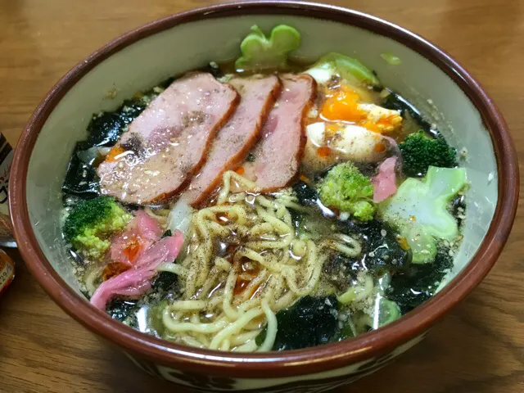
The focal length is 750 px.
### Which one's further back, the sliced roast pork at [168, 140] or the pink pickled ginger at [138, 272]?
the sliced roast pork

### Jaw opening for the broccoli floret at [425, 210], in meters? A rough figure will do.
approx. 0.04 meters

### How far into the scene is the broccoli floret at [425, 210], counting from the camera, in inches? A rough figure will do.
approx. 11 inches

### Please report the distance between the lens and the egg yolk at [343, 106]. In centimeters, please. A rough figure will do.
approx. 32 centimeters

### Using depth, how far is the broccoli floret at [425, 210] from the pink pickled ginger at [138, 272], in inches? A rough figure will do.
approx. 4 inches

